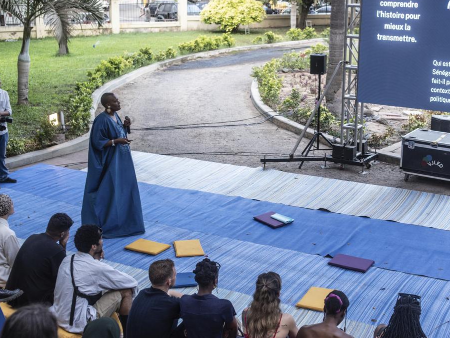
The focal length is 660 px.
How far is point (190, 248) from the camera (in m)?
8.01
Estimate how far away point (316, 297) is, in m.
6.78
